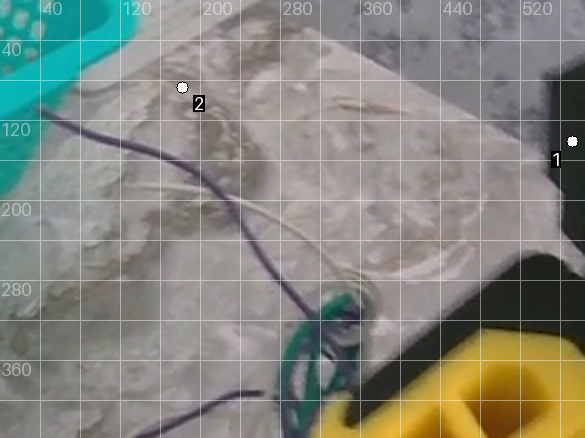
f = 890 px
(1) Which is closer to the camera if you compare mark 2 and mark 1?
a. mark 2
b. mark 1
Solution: b
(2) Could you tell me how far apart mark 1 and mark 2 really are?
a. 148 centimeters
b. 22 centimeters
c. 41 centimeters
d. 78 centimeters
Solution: c
